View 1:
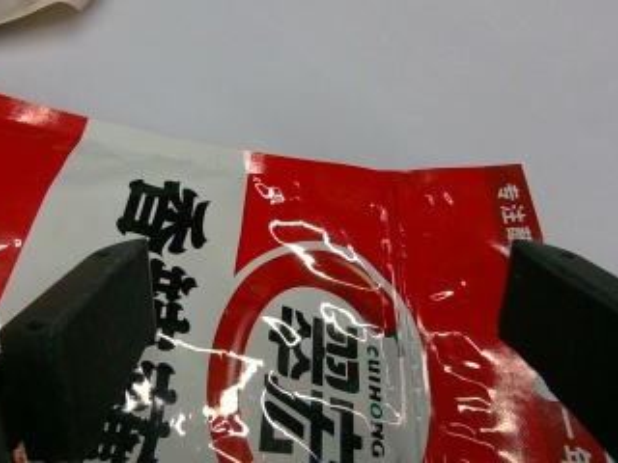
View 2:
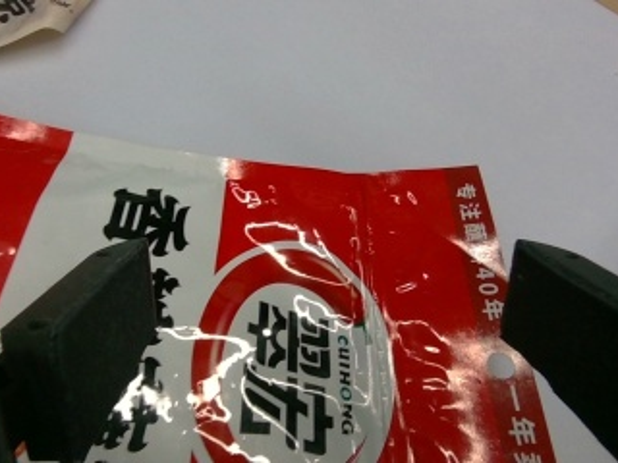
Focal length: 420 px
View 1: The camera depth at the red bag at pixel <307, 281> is 13.5 cm.
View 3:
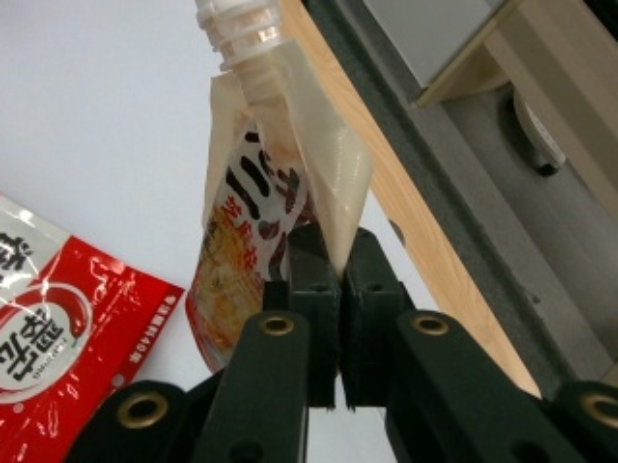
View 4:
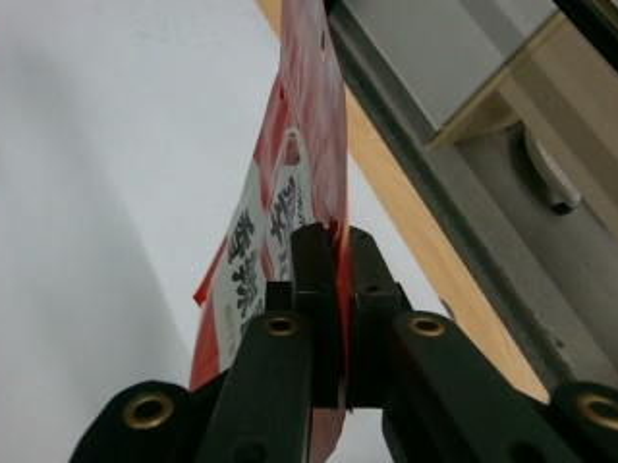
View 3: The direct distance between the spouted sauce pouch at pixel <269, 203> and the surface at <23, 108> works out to 33.8 cm.
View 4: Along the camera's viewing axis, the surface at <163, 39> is 47.5 cm out.
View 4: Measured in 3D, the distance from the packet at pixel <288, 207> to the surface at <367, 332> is 6.9 cm.
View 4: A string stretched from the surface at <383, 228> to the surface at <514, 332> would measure 109.5 cm.
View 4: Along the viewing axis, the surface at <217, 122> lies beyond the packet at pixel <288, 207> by 30.9 cm.
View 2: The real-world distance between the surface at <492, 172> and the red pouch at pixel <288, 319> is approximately 12.6 cm.
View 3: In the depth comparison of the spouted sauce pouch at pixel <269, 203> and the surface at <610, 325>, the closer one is the spouted sauce pouch at pixel <269, 203>.
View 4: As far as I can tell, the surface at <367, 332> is 7.9 cm from the camera.
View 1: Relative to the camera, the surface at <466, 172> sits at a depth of 15.9 cm.
